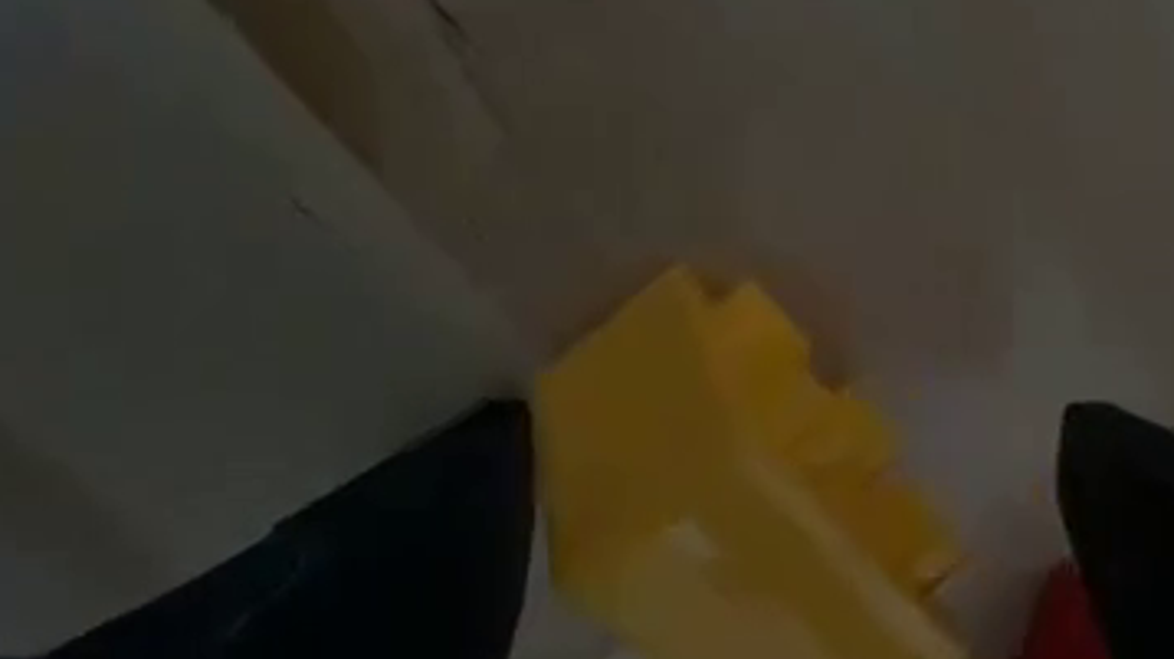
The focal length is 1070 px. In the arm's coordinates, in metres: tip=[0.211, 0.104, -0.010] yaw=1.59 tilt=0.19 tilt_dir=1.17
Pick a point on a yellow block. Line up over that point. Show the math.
Yellow block: pixel (752, 552)
Spot straight below the gripper: (813, 440)
Offset right in the picture ≈ -0.011 m
Offset up in the picture ≈ 0.005 m, ignoring height (the point only appears below the landing spot because of the viewpoint)
Picture right, in the arm's axes = (cos(yaw), sin(yaw)) = (cos(1.59), sin(1.59)) = (-0.019, 1.000)
Picture up, in the arm's axes = (-sin(yaw), cos(yaw)) = (-1.000, -0.019)
Move = offset right × picture right + offset up × picture up = -0.011 × (-0.019, 1.000) + 0.005 × (-1.000, -0.019) = (-0.005, -0.011) m
Goal = tip + move = (0.211, 0.104) + (-0.005, -0.011) = (0.206, 0.093) m
Length of the move = √((-0.005)² + (-0.011)²) = 0.012 m
Already lined up (within 0.02 m)? 0.012 < 0.02, so yes
